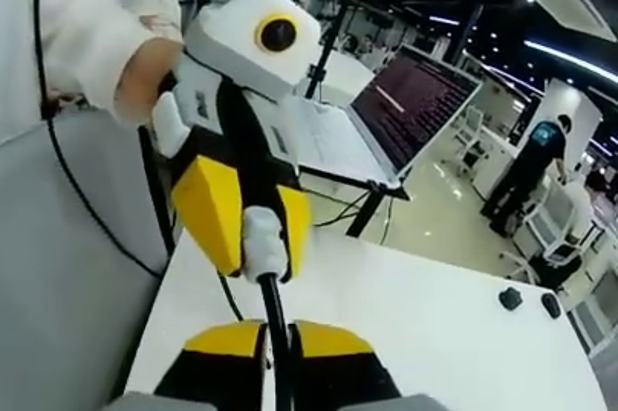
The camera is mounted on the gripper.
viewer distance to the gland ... 0.13 meters
